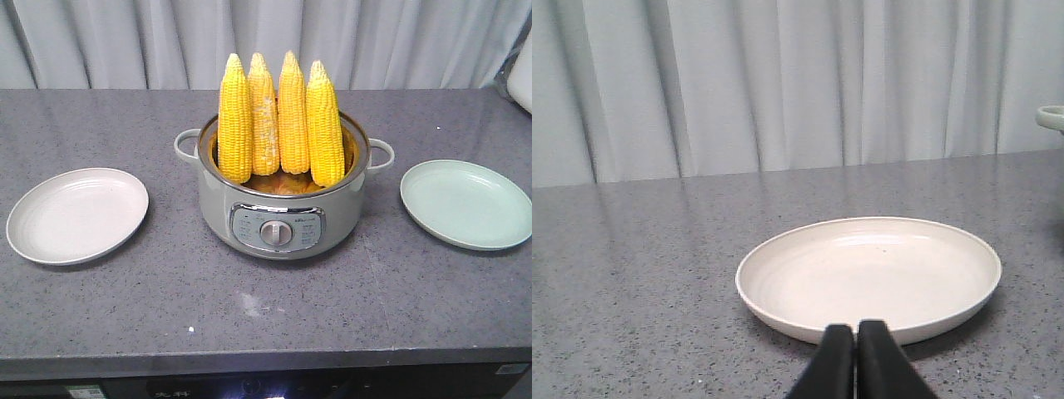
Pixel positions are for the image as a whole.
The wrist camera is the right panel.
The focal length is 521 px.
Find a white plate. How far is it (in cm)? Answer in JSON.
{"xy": [867, 271], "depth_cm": 42.6}
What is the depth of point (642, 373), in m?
0.325
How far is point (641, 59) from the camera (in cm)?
72.1
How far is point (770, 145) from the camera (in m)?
0.793
